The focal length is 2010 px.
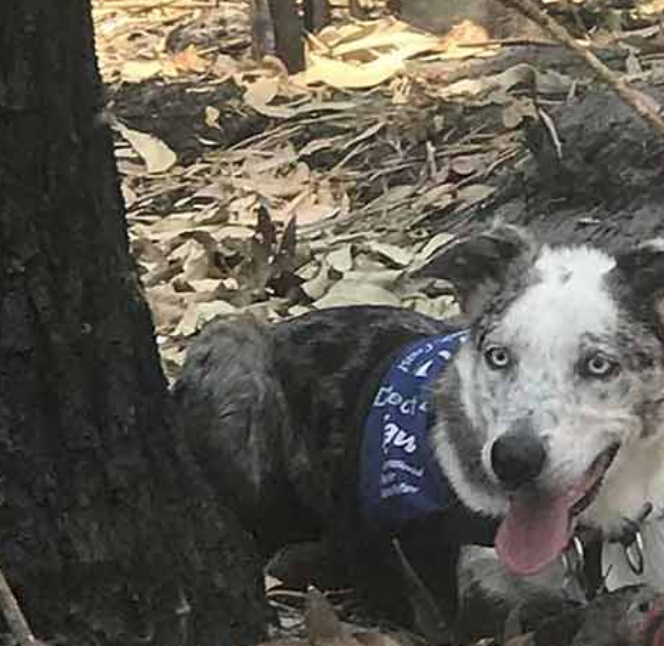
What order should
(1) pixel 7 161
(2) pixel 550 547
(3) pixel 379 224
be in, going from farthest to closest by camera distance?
1. (3) pixel 379 224
2. (2) pixel 550 547
3. (1) pixel 7 161

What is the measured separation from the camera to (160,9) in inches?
407

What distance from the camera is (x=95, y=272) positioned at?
3787mm

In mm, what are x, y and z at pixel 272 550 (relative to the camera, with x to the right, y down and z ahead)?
(-160, 612, 5402)

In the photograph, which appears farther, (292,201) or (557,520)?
(292,201)

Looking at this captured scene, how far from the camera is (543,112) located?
746 centimetres

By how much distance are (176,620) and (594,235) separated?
3.14 meters

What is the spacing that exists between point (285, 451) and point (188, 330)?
3.99 ft

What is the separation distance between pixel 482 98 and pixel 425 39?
36.4 inches

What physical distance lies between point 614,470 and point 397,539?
1.86 ft

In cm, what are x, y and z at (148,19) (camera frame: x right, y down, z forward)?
(-92, -152, 1021)

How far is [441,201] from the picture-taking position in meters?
7.43

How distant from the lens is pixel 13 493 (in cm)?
380

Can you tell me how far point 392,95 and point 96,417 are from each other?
479 cm

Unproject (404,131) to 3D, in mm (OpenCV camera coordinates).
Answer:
(288, -763, 8062)

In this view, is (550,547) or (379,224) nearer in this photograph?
(550,547)

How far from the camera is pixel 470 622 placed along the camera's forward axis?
15.7ft

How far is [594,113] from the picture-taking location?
7.25 metres

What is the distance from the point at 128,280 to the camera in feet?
12.7

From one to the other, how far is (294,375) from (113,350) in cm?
161

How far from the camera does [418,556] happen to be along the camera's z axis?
16.3ft

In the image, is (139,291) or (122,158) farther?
(122,158)

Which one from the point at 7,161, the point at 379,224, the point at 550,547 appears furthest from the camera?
the point at 379,224
